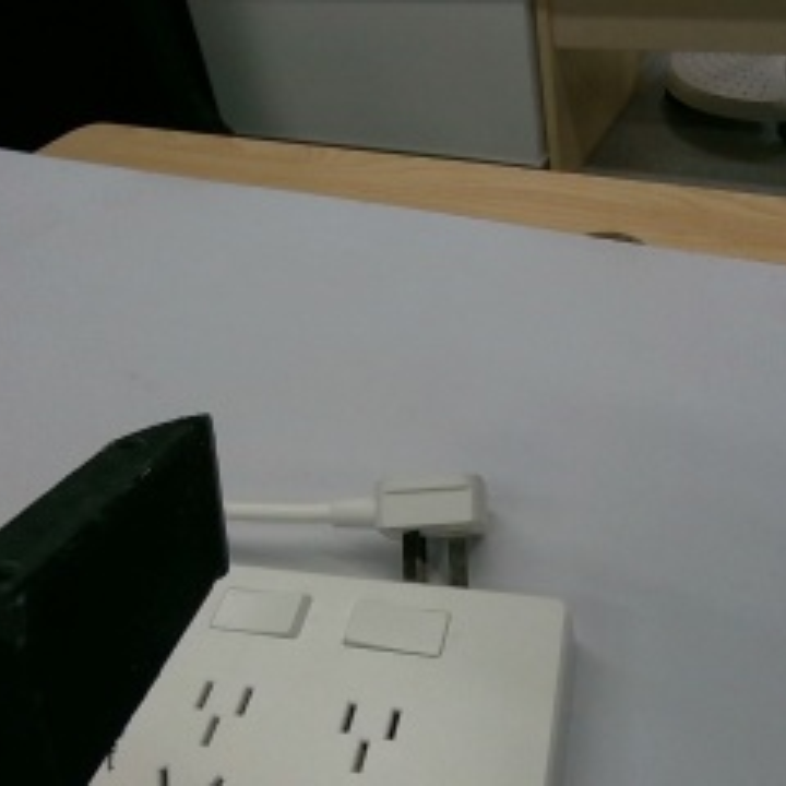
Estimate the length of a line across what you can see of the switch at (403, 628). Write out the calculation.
Real span ≈ 2.8 cm
Opposite edges: (350, 621), (445, 635)
Span in pixels = √((445 - 350)² + (635 - 621)²) = 96 px
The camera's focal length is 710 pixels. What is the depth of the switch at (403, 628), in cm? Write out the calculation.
Depth = focal length · real span / span in pixels = 710 · 2.8 / 96 = 20.7 cm
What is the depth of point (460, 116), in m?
1.49
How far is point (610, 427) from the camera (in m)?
0.28
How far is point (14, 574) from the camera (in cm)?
6.0
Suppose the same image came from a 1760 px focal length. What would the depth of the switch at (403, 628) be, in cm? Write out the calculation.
Depth = focal length · real span / span in pixels = 1760 · 2.8 / 96 = 51.3 cm
